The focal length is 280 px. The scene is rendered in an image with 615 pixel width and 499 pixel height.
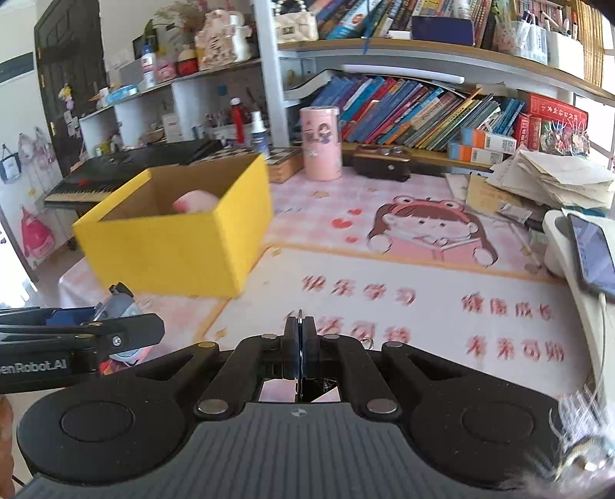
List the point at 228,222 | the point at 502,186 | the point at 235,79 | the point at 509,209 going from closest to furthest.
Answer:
1. the point at 228,222
2. the point at 509,209
3. the point at 502,186
4. the point at 235,79

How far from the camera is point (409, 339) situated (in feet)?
0.850

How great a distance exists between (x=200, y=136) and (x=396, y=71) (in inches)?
27.56

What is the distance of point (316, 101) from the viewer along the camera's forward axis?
0.693 metres

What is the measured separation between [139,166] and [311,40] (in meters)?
0.643

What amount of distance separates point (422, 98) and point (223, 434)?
74.9 cm

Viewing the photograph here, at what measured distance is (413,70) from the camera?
52.7 cm

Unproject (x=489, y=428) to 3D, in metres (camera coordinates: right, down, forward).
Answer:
(0.041, 0.037, 0.042)

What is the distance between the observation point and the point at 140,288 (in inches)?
13.72

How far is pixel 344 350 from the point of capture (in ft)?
0.272

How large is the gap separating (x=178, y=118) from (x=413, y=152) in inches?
29.95

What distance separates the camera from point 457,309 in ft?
0.919

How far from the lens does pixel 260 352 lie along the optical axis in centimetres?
8.8

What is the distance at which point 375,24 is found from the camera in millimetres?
510

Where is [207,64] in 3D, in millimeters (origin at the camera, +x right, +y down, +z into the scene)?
(-245, -525, 637)

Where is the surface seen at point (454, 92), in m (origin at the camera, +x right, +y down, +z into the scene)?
(0.379, -0.389, 0.530)

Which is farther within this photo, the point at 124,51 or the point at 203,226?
the point at 124,51

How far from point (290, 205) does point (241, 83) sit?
0.707 meters

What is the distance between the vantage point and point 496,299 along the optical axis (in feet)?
0.923

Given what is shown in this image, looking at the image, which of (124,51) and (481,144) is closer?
(481,144)

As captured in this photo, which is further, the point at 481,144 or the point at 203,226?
the point at 481,144

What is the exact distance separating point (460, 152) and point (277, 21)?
546 millimetres

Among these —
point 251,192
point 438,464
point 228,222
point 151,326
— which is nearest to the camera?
point 438,464
